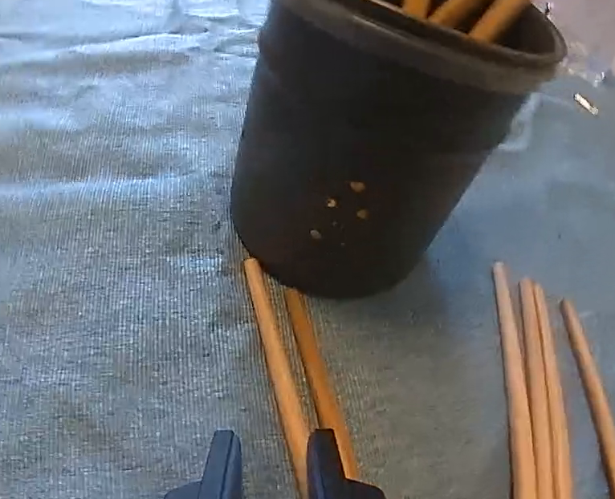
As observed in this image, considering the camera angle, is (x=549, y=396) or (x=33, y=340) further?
(x=549, y=396)

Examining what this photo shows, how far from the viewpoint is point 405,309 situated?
0.559ft

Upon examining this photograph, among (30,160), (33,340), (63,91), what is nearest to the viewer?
(33,340)

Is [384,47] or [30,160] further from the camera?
[30,160]

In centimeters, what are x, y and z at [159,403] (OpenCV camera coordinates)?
(-4.2, 4.3, 13.0)

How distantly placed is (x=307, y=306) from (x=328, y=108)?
71 millimetres

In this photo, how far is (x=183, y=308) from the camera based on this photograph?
0.151 m

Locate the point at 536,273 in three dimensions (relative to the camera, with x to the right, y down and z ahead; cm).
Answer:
(10.0, 0.8, 19.9)

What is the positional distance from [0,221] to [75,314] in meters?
0.054

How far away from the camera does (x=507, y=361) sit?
163 mm

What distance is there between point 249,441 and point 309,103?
0.298ft

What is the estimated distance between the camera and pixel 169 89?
0.224 metres

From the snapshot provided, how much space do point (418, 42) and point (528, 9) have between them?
6.0 centimetres

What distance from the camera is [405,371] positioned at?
154mm

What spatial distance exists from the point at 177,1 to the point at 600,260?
0.294 metres

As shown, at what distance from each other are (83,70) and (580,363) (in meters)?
0.266

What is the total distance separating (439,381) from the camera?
155 mm

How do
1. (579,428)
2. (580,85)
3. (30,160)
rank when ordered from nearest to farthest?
(579,428), (30,160), (580,85)

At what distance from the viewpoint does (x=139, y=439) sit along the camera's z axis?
0.401ft

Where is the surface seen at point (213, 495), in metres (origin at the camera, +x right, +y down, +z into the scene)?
(-0.018, 0.048, 0.088)

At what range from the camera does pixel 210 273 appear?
0.162 m

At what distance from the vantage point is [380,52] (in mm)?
98

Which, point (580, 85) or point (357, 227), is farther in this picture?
point (580, 85)
